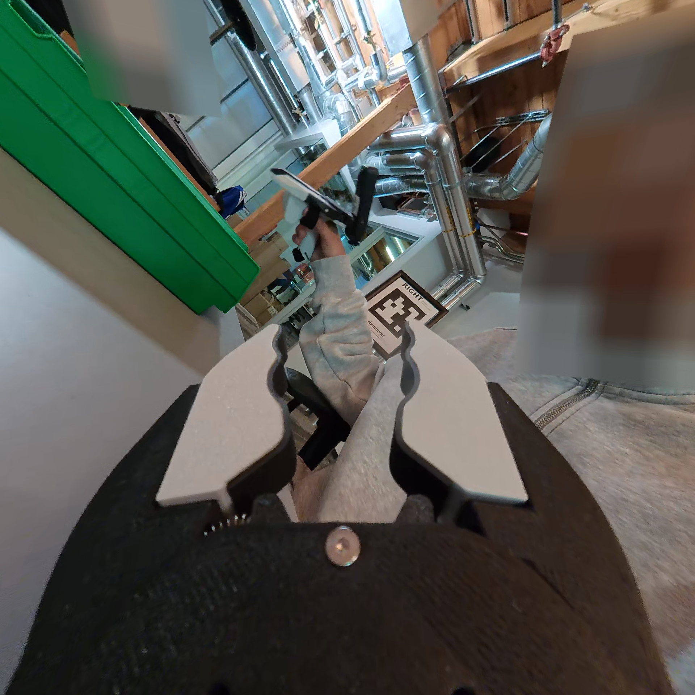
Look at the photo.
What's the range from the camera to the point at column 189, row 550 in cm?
5.0 cm

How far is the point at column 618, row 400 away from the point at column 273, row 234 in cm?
517.2 cm

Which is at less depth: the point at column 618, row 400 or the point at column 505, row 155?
the point at column 618, row 400

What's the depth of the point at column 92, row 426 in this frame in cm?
14.4 cm

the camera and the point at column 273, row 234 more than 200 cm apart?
yes

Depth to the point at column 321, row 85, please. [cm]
373.3 cm

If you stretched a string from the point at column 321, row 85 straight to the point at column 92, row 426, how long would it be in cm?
494.6 cm

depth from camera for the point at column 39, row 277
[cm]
18.6 cm

